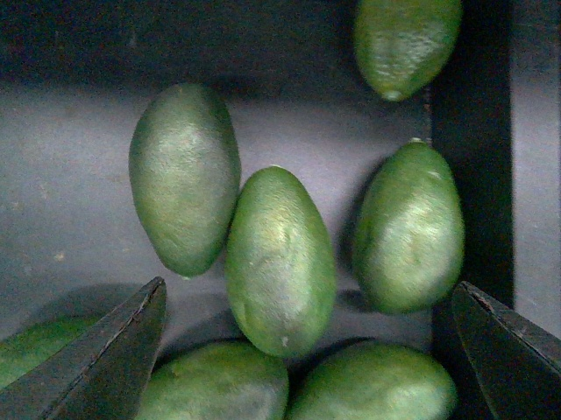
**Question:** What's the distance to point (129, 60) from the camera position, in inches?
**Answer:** Around 8.1 in

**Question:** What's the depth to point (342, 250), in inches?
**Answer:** Around 8.6 in

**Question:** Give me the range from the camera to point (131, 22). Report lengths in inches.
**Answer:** Around 8.1 in

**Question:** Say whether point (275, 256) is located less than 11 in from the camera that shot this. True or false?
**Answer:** True

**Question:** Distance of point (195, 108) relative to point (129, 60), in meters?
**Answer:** Around 0.080 m

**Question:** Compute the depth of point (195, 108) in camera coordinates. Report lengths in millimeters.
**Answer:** Around 160 mm

